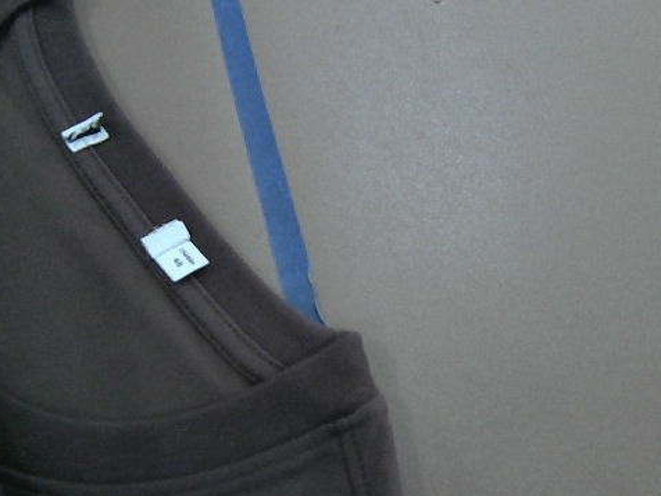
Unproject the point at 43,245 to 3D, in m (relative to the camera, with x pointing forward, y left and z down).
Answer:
(0.196, 0.088, -0.001)

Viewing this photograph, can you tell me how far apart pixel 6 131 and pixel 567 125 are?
0.185 m

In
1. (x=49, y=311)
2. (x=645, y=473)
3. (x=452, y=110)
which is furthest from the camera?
(x=452, y=110)

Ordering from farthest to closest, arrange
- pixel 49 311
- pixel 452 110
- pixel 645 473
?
pixel 452 110
pixel 49 311
pixel 645 473

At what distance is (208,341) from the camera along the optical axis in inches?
7.17

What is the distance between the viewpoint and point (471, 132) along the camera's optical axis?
0.213 meters

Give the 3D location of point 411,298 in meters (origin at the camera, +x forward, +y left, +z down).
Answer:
(0.189, -0.024, 0.015)

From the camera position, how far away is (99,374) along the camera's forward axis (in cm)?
17.9

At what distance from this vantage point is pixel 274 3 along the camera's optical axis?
237mm

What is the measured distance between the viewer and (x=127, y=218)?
0.653ft

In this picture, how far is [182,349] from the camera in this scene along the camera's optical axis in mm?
181

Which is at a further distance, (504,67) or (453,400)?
(504,67)

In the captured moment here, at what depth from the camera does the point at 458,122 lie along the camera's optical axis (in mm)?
214

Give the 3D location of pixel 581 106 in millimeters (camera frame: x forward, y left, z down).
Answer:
(216, -83, -47)

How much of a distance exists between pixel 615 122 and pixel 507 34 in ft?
0.161

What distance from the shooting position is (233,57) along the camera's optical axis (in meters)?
0.227

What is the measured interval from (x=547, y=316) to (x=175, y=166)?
0.124 metres

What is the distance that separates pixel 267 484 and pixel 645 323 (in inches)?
4.55

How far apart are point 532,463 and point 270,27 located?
0.168 metres

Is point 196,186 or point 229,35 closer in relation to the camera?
point 196,186

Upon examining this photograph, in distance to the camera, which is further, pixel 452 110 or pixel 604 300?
pixel 452 110

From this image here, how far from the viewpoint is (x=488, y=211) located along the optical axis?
200 millimetres

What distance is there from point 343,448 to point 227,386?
0.036 meters
